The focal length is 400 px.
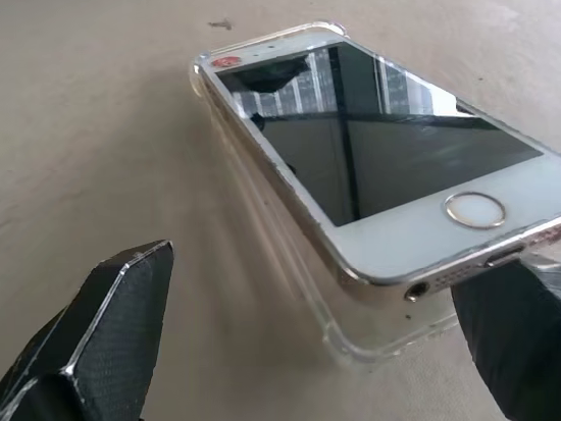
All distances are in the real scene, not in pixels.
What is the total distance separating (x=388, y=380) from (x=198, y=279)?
0.059 m

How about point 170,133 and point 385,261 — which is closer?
point 385,261

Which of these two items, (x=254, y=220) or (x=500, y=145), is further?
(x=254, y=220)

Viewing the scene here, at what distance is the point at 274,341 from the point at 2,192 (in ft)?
0.341

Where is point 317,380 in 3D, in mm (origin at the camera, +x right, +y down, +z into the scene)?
(9, 43, 101)

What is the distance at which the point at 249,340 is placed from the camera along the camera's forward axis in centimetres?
10.7

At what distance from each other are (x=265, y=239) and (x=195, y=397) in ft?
0.167

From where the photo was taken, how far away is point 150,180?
13.8cm

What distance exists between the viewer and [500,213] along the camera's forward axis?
79 millimetres

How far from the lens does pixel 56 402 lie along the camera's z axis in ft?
0.185

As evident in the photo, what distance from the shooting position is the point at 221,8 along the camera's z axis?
0.632 ft

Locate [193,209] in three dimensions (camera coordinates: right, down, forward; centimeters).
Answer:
(-2.9, 0.0, 13.2)

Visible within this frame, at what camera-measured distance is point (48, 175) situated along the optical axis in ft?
0.449

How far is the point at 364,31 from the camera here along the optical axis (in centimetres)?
19.3

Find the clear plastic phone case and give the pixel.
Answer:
[367,330]

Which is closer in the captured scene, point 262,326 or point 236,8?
point 262,326

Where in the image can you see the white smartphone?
(399, 168)

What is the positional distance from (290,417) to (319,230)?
4.7 centimetres

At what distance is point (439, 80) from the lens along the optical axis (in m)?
0.177
